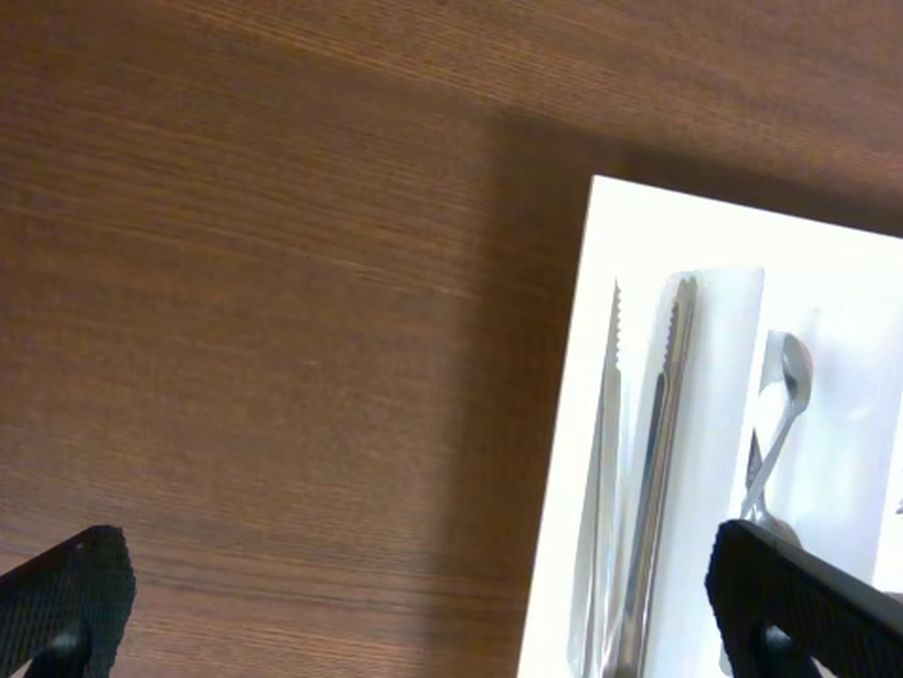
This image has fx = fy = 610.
Please tell me the depth of the spoon near (796, 358) as seen from the camera. [meters]

0.336 m

How far do I shift left or right to line up with the spoon near (796, 358)? [meters]

right: 0.206 m

